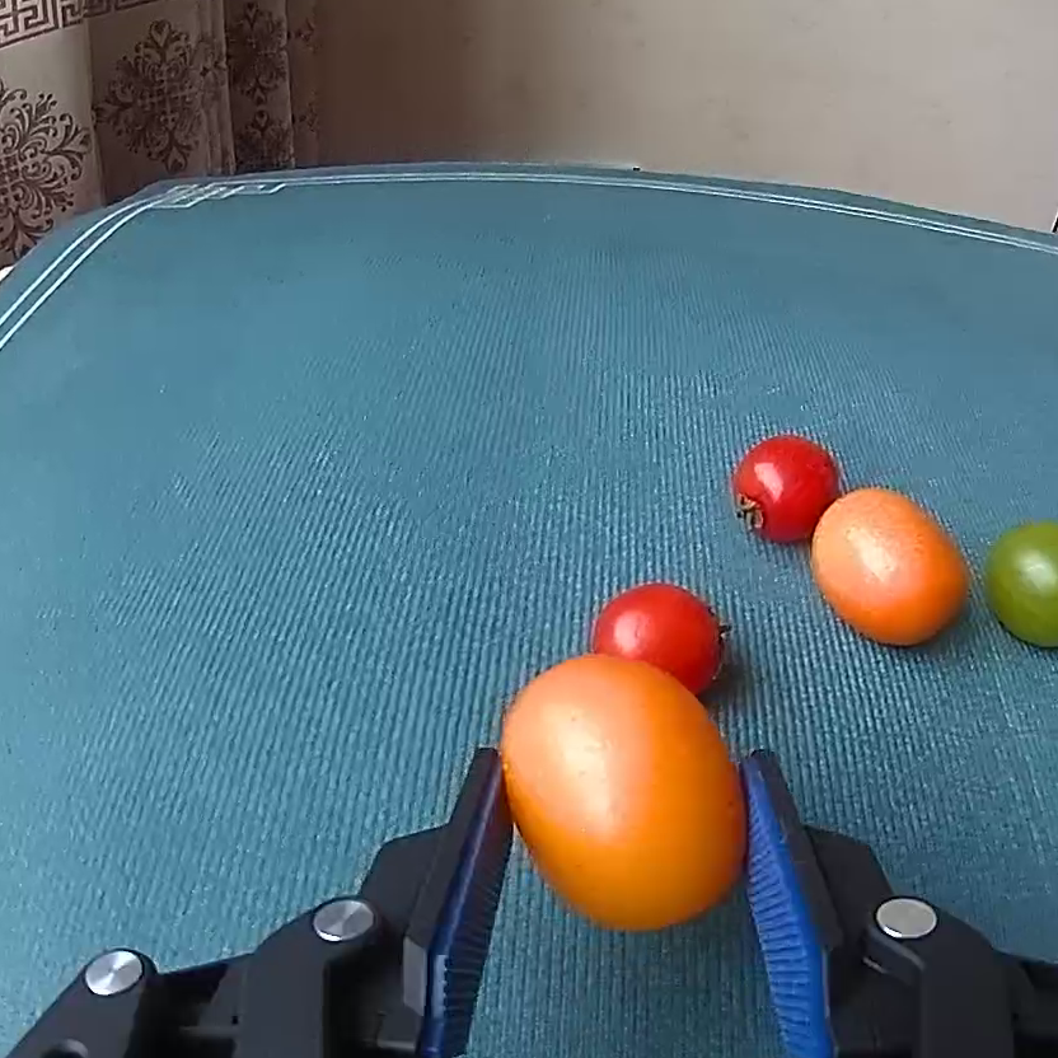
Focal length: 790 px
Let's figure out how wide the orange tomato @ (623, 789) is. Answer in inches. Around 1.3 inches.
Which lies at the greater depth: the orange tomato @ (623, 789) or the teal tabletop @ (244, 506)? The teal tabletop.
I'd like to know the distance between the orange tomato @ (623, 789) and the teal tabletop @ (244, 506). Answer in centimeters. Around 14.9 centimeters.
